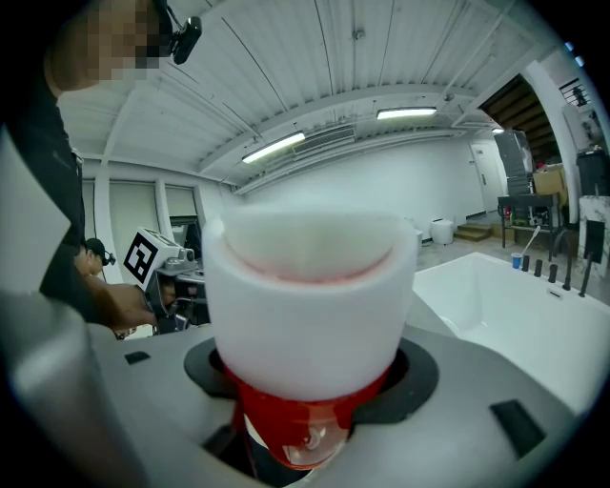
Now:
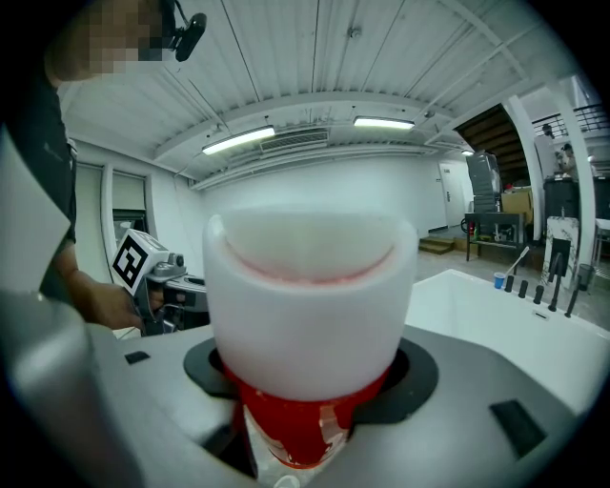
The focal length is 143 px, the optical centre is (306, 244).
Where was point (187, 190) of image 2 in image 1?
[231, 195]
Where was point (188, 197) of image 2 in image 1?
[233, 201]
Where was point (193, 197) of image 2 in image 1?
[237, 201]
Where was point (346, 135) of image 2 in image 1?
[372, 128]
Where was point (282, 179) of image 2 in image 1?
[316, 177]
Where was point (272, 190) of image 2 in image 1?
[307, 188]
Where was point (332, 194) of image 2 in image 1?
[364, 187]
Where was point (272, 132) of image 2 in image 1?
[302, 136]
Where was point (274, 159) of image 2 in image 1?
[307, 159]
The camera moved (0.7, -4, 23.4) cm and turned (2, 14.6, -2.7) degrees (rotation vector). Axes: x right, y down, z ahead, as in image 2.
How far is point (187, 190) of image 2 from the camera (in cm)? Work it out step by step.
In image 1: (231, 195)
Lens distortion: too large to triangulate
Depth ≈ 257.6 cm
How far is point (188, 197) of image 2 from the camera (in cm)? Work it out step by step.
In image 1: (233, 201)
Lens distortion: too large to triangulate
Depth ≈ 260.2 cm
